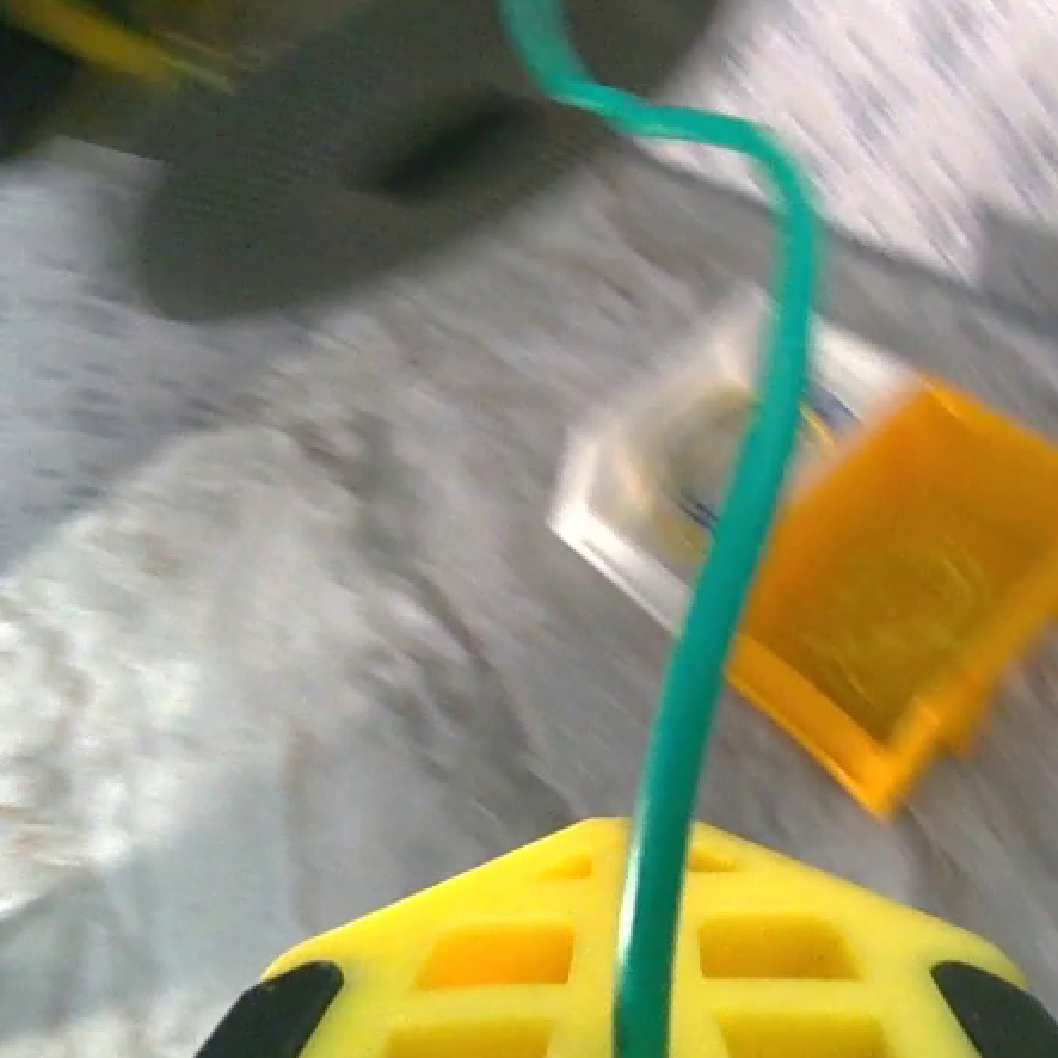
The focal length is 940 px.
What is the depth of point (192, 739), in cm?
56.7
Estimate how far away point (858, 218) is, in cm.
66.5
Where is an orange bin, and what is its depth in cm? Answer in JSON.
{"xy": [954, 531], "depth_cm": 50.2}
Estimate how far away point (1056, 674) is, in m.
0.45
